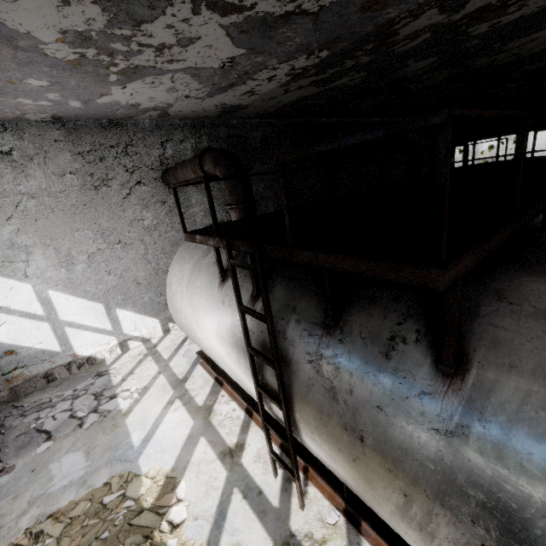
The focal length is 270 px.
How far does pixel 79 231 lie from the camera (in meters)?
7.82

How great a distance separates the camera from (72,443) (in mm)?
5777

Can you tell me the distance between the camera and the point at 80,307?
8.13m

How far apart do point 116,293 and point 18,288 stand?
229 cm

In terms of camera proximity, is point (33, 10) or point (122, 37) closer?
point (33, 10)

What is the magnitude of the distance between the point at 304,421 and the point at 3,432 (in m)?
7.63

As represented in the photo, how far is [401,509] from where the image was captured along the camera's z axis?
226cm

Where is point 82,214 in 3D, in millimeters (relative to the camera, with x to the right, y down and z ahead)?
(-5443, -1668, 7793)

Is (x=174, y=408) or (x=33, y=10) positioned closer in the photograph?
(x=33, y=10)

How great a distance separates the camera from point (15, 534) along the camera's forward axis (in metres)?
4.26

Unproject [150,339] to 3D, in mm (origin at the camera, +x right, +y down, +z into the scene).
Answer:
(-4278, 2310, 9539)

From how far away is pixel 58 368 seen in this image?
26.4ft

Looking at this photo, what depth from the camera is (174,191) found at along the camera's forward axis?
408 cm

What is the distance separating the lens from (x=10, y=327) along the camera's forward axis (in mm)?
7250

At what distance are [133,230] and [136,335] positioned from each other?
3516 mm

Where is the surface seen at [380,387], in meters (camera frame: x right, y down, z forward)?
(0.91, 0.98, 2.32)

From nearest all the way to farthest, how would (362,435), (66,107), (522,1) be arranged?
(362,435), (522,1), (66,107)

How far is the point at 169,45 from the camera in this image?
451cm

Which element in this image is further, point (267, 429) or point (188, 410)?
point (188, 410)

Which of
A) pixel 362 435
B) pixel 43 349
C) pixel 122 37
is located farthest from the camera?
pixel 43 349

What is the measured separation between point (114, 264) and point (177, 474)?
6224mm

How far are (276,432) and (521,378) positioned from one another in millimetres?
2860

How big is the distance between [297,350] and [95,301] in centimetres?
774
